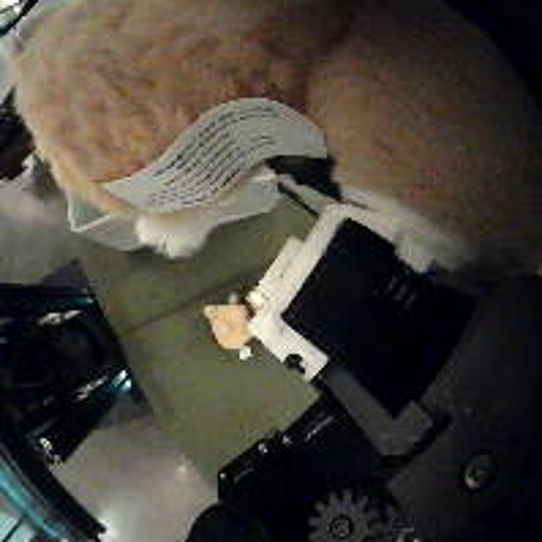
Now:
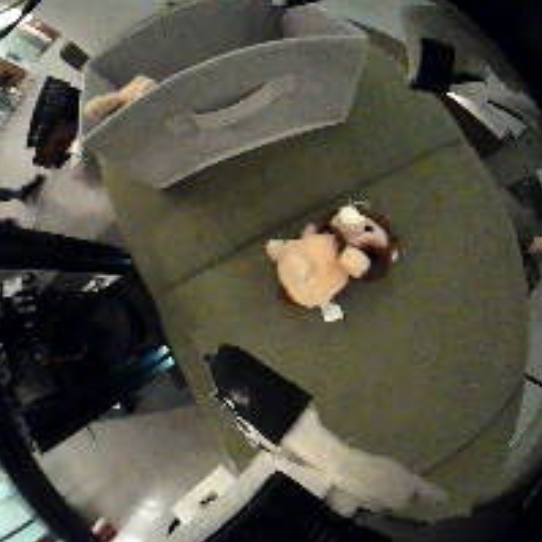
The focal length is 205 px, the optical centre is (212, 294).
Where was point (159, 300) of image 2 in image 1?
[122, 337]
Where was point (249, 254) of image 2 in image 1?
[191, 310]
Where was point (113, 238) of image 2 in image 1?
[76, 277]
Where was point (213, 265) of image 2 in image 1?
[165, 315]
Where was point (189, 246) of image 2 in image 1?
[147, 300]
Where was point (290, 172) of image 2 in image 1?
[223, 250]
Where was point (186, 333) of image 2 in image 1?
[146, 364]
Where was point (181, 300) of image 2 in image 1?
[141, 339]
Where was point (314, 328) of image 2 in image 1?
[235, 364]
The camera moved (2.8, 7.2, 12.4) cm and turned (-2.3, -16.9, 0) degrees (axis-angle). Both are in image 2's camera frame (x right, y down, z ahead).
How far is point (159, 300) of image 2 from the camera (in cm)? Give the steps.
Match in image 1: (122, 337)
Lens distortion: too large to triangulate
Depth ~ 36.3 cm
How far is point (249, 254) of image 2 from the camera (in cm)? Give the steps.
Match in image 1: (191, 310)
Lens distortion: small
Without the rotation = (191, 310) rotated by (2.3, 16.9, 0) degrees = (252, 302)
Parallax in y = 302 - 254 = 48 px
Pixels from centre = 302 - 294 = 8 px
Depth = (focal length * move down - pixels from centre * move ahead) / parallax = (205 * 7.2 - 8 * 12.4) / 48 = (1476 - 99.2) / 48 = 1376.8 / 48 = 28.7 cm
